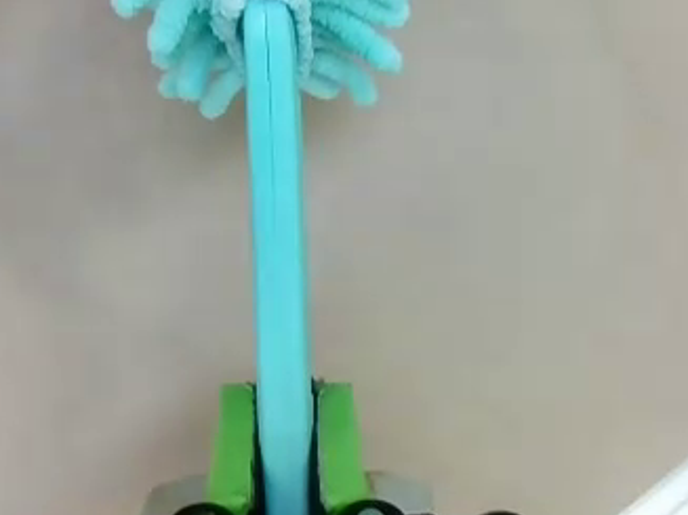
**So is the spot at pixel (579,263) further from the camera than 130 millimetres, would you say?**
yes

**What's the distance from my viewpoint to the spot at pixel (562,257)?**
About 303 millimetres from the camera.

**what is distance between the spot at pixel (590,373) and the spot at pixel (531,310)**
38 millimetres

**If I'm looking through this camera, how far away is the spot at pixel (590,373)?**
Roughly 305 millimetres.

**Find the distance between the spot at pixel (514,293) and the camera.**
Estimated at 301 millimetres.

**From this vantage point, how far off is the spot at pixel (81,34)?**
About 283 millimetres from the camera.

